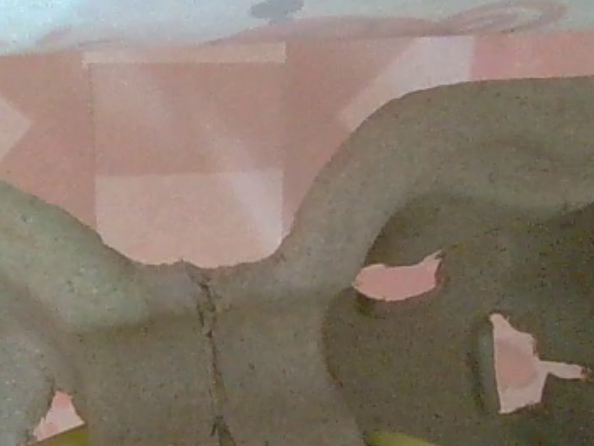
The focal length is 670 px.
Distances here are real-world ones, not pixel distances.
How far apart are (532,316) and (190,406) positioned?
87 mm

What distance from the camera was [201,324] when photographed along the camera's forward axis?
7.6 centimetres

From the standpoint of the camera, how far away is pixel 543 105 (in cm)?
8.6

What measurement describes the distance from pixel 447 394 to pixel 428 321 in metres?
0.014

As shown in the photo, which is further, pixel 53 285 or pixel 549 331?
pixel 549 331

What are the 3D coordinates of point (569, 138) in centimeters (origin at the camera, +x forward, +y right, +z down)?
(8.8, 3.4, -1.1)

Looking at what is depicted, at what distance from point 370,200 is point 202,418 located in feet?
0.102

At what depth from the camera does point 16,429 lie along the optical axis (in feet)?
0.335

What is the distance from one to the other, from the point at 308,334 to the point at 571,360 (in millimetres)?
85

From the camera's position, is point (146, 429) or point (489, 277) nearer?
point (146, 429)

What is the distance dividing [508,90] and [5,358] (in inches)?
3.25

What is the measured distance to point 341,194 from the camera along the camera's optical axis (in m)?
0.078

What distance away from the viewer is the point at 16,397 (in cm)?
10.2

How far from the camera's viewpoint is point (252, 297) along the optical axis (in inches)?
3.03

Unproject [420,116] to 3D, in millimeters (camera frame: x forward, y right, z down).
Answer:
(83, 15, -13)

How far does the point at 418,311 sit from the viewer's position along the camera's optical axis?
0.415 ft

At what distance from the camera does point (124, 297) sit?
7.3 centimetres

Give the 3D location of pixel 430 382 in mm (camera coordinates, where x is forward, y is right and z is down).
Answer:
(128, 25, 30)

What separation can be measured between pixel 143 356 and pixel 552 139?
5.7 centimetres

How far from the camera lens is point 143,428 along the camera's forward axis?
7.2 cm

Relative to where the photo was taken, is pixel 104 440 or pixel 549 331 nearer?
pixel 104 440
